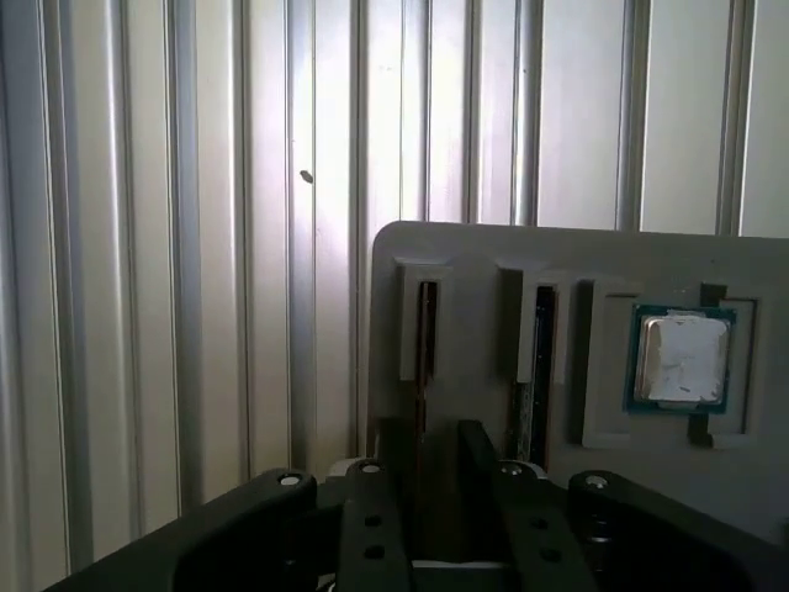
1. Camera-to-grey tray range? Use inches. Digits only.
6.5
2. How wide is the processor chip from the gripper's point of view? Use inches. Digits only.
1.3
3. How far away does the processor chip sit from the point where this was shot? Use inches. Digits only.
6.4
